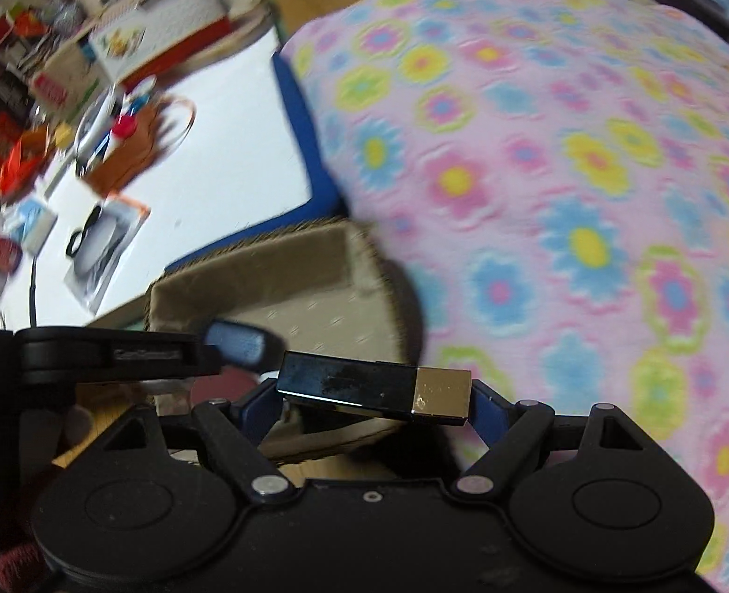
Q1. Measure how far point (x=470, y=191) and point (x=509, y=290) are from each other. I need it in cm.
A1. About 7.3 cm.

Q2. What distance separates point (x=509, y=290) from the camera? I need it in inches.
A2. Estimated at 8.1 in.

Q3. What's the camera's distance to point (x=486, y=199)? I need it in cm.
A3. The depth is 22.0 cm.

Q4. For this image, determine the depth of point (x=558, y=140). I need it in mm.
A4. That's 215 mm.

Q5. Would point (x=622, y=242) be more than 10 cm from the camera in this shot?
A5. yes

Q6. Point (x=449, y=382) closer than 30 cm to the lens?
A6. yes

